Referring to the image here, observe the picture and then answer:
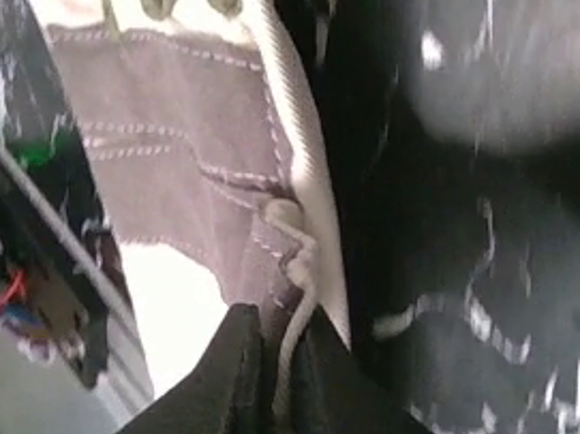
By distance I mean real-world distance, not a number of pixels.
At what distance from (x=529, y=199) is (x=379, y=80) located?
4.1 cm

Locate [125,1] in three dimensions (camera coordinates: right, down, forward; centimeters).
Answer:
(-4.4, -5.8, 22.3)

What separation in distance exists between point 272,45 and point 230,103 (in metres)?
0.03

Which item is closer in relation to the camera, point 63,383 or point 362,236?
point 362,236

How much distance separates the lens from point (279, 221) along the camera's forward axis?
16.8 cm

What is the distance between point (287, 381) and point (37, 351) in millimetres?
398

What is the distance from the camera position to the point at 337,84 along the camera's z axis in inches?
7.27

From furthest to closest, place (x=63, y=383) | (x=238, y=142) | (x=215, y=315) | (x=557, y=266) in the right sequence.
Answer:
1. (x=63, y=383)
2. (x=215, y=315)
3. (x=238, y=142)
4. (x=557, y=266)

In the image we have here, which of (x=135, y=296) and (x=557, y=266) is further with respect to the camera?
(x=135, y=296)

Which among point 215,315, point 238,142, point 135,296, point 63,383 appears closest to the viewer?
point 238,142

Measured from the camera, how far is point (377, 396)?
0.10m

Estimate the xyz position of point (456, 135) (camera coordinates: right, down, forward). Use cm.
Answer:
(3.2, -1.6, 16.2)

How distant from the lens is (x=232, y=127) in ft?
0.65

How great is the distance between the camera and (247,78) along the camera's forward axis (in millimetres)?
187

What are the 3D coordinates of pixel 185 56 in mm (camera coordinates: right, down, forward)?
(-26, -40, 208)

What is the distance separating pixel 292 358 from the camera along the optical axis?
118mm

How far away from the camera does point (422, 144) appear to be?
0.17m

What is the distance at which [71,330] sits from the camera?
15.48 inches

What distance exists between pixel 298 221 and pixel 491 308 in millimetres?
44

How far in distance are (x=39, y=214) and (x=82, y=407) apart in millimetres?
129

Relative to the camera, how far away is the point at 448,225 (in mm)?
174

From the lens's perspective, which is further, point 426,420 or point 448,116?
point 426,420

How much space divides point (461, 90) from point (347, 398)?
3.09 inches
